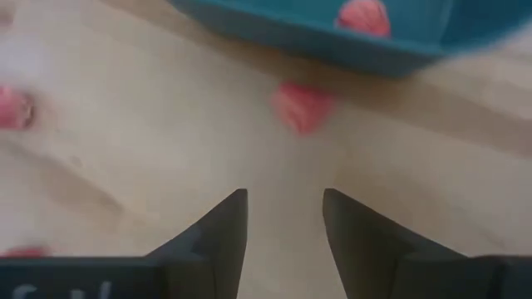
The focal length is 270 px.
**Question:** Would nudging the pink berry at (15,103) rightward in the camera's view give it more room from the pink wrinkled fruit at (302,102)?
**Answer:** No

**Question:** If the image were flipped so that left becomes right, which side of the pink berry would the pink wrinkled fruit at (302,102) be on, left or right?
**Answer:** Left

